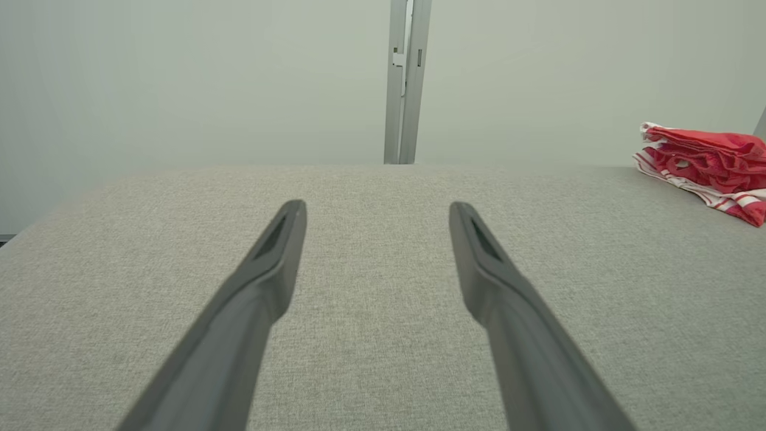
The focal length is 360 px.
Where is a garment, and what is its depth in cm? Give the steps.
Location: (731, 172)
Endpoints: (720, 210), (752, 136)
Apparent size = √((752 − 720)² + (210 − 136)²) = 81 px
Real size ≈ 9.6 cm
Depth = focal length × real size ÷ apparent size = 360 × 9.6 ÷ 81 = 42.7 cm
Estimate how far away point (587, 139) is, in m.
0.90
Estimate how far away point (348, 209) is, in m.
0.40
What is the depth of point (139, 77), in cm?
73.7
